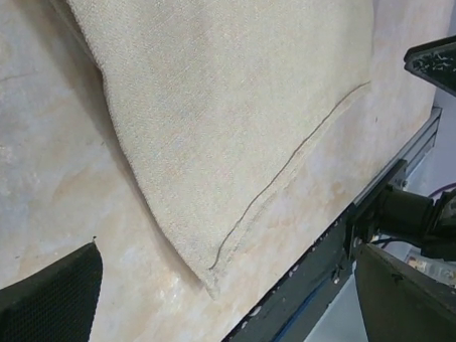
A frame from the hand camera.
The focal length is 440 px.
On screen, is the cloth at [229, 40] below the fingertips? no
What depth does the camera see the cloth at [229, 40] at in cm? approximately 23.4 centimeters
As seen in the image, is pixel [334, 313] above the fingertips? no
